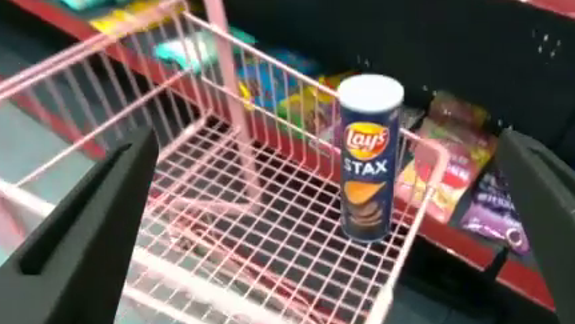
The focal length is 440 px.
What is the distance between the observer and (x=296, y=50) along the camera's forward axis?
41.99 inches

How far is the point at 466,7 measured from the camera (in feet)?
2.58

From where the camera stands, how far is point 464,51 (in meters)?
0.83

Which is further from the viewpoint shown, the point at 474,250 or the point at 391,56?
the point at 391,56

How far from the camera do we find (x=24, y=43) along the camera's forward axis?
1.76 meters

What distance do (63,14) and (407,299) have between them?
43.65 inches

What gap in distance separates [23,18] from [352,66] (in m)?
1.59

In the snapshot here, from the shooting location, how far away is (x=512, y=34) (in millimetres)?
762

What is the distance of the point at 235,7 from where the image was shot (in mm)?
1107

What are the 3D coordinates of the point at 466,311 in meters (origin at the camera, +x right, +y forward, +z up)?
(0.430, 1.017, -0.358)

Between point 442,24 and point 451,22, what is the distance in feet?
0.06

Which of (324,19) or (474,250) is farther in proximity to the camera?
(324,19)

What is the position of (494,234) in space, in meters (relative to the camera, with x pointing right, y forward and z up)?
(0.335, 0.684, -0.117)

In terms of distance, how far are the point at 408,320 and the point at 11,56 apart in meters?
1.73

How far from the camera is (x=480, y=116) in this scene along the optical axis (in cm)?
88.4

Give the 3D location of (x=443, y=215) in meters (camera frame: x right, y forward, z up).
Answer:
(0.265, 0.718, -0.090)

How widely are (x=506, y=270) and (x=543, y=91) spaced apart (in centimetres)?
34.9

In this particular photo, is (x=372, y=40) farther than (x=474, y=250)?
Yes

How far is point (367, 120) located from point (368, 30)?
1.821 feet

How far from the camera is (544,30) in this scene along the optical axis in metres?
0.73

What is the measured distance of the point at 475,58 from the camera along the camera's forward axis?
2.716ft
